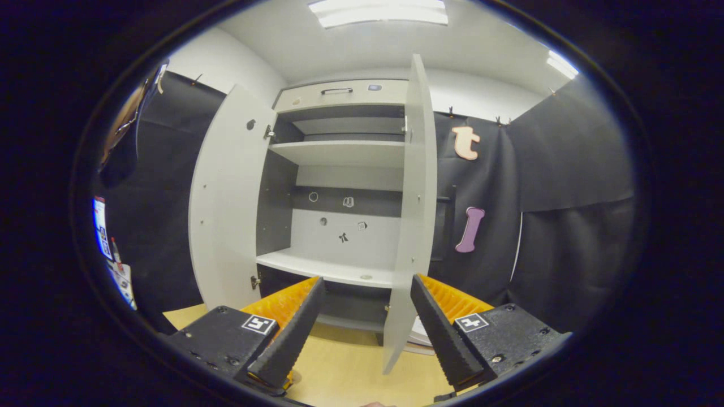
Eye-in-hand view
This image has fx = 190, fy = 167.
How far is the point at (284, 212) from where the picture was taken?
28.4 inches
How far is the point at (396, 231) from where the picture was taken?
28.0 inches
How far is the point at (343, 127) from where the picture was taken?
26.8 inches
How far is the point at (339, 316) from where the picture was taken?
22.1 inches
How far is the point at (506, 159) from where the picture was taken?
32.2 inches
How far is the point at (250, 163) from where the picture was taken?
18.5 inches
